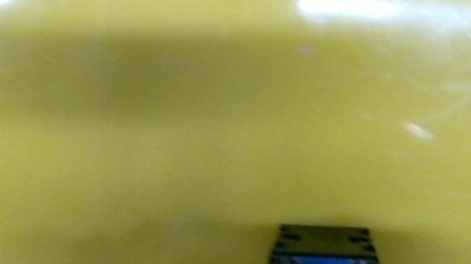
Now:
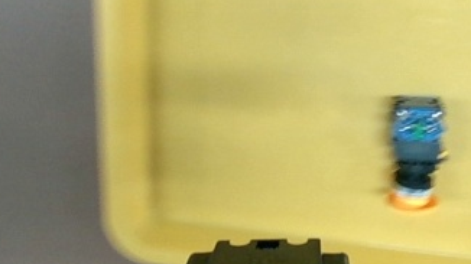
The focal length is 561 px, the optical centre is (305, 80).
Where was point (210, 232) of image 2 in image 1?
out of view
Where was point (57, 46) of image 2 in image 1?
out of view
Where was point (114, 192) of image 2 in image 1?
out of view
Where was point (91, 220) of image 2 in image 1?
out of view
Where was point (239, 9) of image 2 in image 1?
out of view
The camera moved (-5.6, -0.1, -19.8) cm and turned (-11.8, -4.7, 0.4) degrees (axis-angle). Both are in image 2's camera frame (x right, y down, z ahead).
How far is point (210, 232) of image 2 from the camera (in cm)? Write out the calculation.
Match in image 1: out of view, so can't triangulate
Depth: about 44.7 cm
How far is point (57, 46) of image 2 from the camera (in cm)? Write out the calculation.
Match in image 1: out of view, so can't triangulate
Depth: about 42.2 cm
